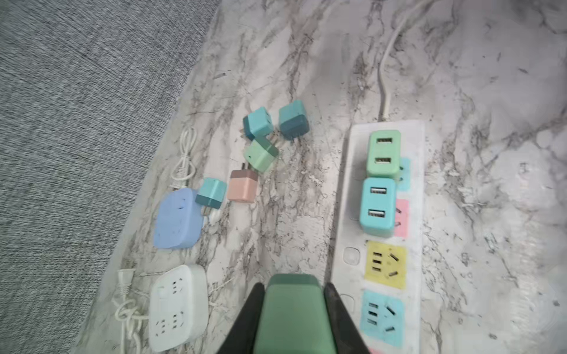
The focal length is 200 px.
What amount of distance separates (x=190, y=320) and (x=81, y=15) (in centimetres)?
60.7

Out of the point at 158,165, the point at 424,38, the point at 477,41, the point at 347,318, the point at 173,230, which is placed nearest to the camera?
the point at 347,318

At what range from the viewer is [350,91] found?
297 mm

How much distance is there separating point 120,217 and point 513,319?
2.324ft

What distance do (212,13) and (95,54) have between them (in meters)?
0.367

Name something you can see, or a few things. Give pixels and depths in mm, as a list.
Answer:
- strip (349, 189): 222 mm

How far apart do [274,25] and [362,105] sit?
308 millimetres

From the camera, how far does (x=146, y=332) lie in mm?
342

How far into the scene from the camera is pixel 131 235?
1.481 ft

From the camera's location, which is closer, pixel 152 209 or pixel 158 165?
pixel 152 209

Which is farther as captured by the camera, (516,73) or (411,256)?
(516,73)

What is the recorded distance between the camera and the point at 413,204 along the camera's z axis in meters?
0.190

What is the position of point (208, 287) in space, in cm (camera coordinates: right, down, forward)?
(-13.1, 15.4, 30.9)

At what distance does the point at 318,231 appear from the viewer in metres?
0.255

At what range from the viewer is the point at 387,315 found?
0.174m

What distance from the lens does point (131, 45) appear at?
491 mm

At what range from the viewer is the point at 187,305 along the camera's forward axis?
0.914ft

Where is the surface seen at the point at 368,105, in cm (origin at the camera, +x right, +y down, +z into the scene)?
(10.7, -10.0, 27.7)
